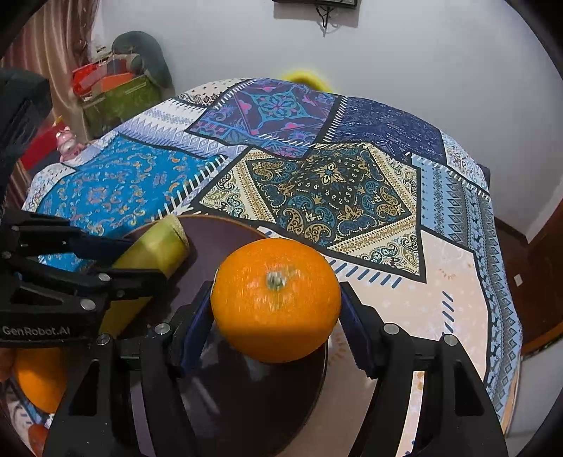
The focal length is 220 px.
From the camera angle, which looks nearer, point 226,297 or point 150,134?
point 226,297

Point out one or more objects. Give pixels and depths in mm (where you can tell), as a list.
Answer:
- wall screen [316, 0]
- round orange [276, 299]: 84 mm
- stalk [154, 246]: 132 mm

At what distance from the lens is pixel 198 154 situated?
0.28 meters

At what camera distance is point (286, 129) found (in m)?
0.32

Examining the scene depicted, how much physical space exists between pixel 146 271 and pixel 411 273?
0.678 ft

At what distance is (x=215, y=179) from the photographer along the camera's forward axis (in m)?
0.24

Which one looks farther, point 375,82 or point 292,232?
point 375,82

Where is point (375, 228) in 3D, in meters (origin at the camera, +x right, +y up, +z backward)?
(0.100, 0.005, -0.200)

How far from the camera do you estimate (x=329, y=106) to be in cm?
35.7

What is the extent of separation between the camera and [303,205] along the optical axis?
20.3 centimetres

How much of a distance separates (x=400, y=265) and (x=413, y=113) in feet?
3.62

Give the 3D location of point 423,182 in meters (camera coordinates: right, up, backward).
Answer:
(0.199, 0.068, -0.238)

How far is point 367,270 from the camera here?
0.555 ft

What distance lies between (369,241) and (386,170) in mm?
114

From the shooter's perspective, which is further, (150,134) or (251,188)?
(150,134)

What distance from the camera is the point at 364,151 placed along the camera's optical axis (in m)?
0.25

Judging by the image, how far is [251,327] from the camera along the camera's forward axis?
0.08 metres

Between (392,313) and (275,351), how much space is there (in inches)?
4.26
